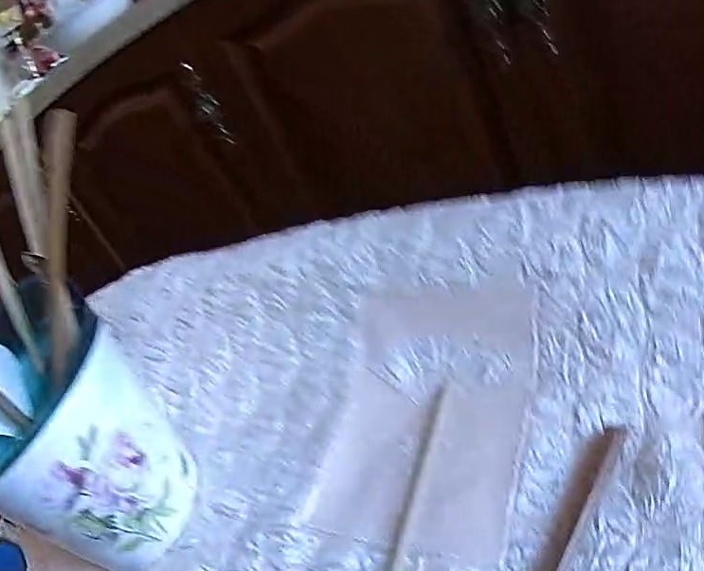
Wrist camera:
camera to point [181, 556] distance pls
In inches, please. Number only.
=> 11.3
What is the depth value of point [333, 422] (inches)? Number only.
=> 11.7
Could you check which is nearer to the camera, point [521, 282] or point [646, 523]?
=> point [646, 523]
When you look at this picture and think about how far things are from the camera, which would you say is nearer, point [309, 485] or point [502, 451]?
=> point [502, 451]
At what distance from the camera does point [415, 296] appear (inches)? Number only.
=> 12.0
